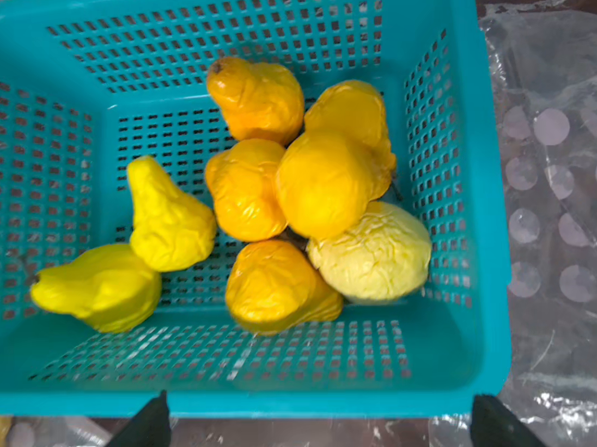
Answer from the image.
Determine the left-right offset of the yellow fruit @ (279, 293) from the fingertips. For the yellow fruit @ (279, 293): 28 mm to the left.
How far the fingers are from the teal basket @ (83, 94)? Around 351 mm, I'd say.
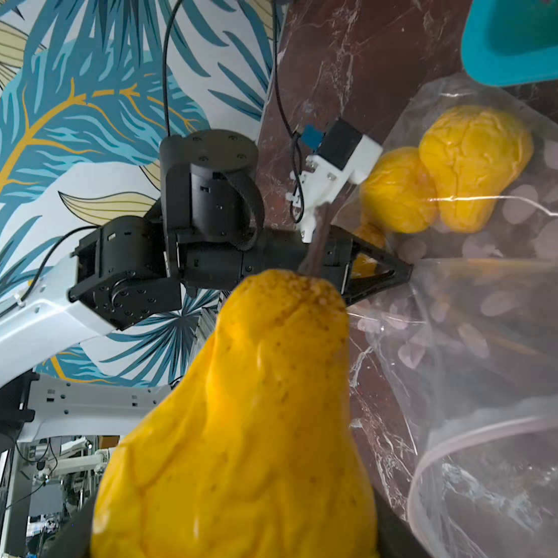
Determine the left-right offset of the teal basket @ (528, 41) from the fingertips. For the teal basket: 164 mm to the right.
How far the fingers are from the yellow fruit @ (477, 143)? Around 277 mm, I'd say.
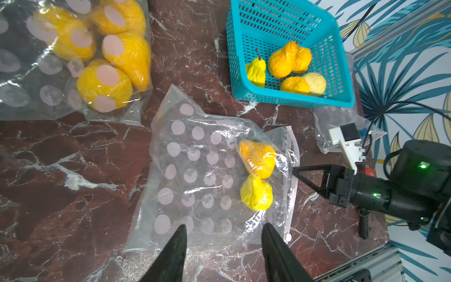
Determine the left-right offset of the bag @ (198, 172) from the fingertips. For the bag @ (198, 172): 54 mm to the left.
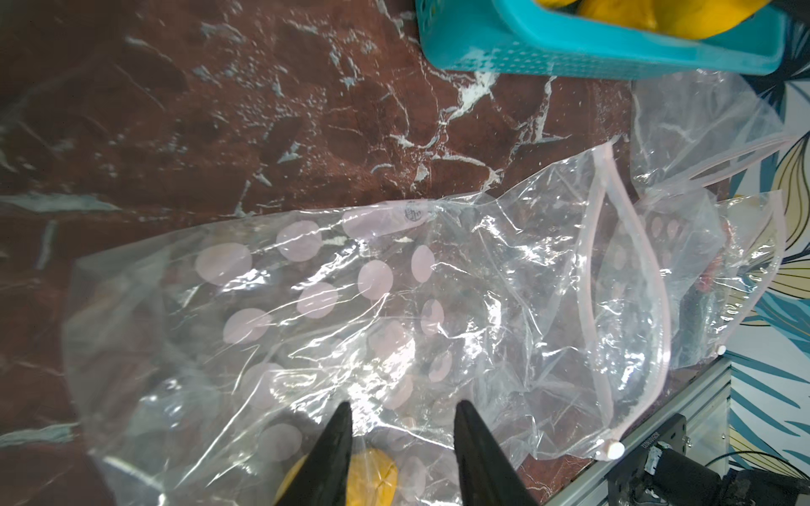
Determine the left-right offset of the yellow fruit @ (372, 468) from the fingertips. For the yellow fruit @ (372, 468): 22 mm to the left.
